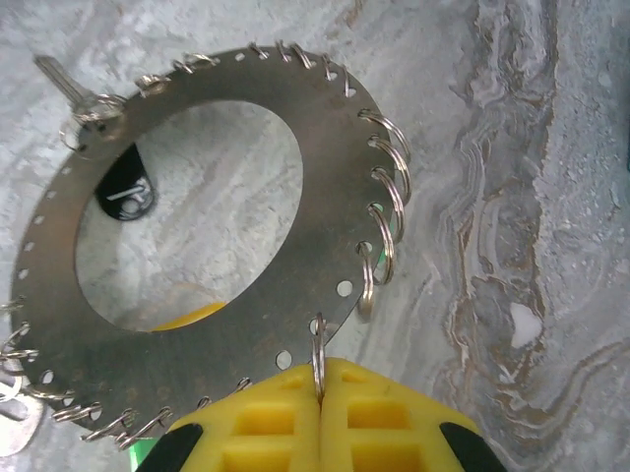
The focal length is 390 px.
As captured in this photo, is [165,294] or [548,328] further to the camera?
[548,328]

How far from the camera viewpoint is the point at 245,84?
5.86 inches

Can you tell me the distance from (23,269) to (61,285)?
17 millimetres

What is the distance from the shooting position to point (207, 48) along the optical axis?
0.19 m

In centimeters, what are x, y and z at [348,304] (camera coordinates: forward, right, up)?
(10.8, 0.9, -1.9)

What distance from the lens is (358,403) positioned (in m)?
0.07

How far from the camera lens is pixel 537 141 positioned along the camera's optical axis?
0.22m

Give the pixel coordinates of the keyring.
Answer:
(325, 206)

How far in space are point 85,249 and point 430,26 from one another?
221mm

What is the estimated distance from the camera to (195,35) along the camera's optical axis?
0.19m

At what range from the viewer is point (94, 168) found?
0.16m

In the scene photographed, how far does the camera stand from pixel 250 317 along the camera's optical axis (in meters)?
0.12

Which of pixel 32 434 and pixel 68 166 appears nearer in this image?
pixel 32 434

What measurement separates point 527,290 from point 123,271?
189 mm

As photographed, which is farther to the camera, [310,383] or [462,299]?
[462,299]

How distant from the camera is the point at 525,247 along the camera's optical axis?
0.20 m

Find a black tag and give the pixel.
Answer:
(129, 192)

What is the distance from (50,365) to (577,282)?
23.9 centimetres

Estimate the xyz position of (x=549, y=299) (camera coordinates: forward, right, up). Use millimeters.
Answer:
(194, 119, -32)
